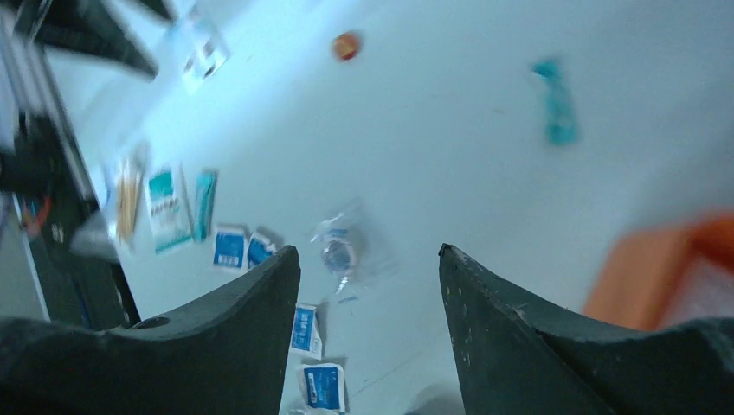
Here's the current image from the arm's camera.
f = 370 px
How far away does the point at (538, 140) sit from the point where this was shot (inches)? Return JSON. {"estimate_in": 12.4}
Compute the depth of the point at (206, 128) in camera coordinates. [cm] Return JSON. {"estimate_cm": 43.3}
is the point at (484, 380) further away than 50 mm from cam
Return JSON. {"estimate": true}
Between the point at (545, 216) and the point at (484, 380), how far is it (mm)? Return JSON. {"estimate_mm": 251}
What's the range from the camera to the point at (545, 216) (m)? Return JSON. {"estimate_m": 0.308}
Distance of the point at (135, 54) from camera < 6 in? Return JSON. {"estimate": false}
